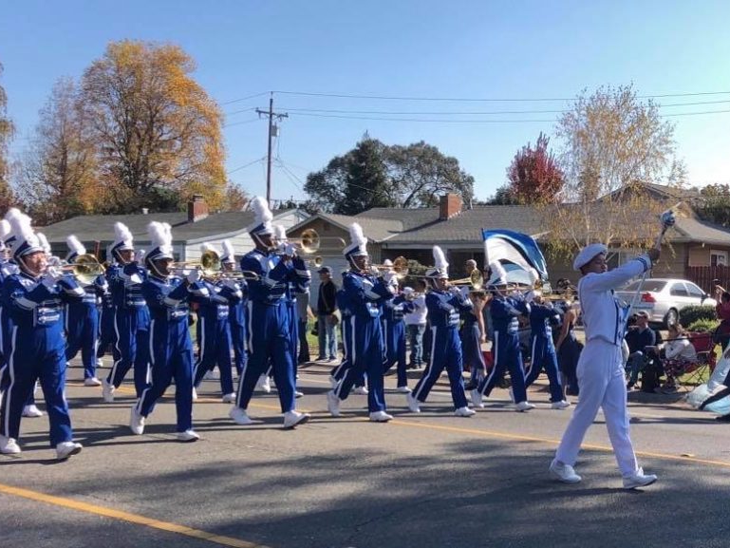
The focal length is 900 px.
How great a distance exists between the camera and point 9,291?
820 centimetres

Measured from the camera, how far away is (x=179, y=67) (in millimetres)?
54991

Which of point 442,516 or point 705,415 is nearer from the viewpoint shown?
point 442,516

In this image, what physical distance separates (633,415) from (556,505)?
19.9ft

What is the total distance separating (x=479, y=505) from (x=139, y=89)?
169 feet

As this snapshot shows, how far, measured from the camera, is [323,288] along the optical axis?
718 inches

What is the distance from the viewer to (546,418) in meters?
11.8

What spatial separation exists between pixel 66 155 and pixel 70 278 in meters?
55.1

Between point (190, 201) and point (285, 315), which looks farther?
point (190, 201)

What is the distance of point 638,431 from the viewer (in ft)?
35.2

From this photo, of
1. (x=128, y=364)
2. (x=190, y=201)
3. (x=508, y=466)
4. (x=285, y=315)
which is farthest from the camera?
(x=190, y=201)

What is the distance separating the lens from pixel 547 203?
31.6 m

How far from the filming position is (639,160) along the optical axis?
28.6 m

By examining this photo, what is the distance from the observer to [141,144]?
55.3 m

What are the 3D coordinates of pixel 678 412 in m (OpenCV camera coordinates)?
(4.52, 2.00, 12.95)

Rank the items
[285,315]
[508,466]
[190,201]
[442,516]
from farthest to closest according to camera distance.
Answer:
[190,201]
[285,315]
[508,466]
[442,516]

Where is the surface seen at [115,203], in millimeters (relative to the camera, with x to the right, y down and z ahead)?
(-15861, -4463, 57381)

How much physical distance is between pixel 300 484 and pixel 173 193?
168ft

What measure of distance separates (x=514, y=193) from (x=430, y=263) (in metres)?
15.8

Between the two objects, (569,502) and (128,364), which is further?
(128,364)

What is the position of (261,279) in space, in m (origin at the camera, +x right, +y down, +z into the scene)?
(-1.15, 0.06, 10.06)

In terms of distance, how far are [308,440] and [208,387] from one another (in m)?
5.40

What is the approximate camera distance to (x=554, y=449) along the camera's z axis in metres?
9.15
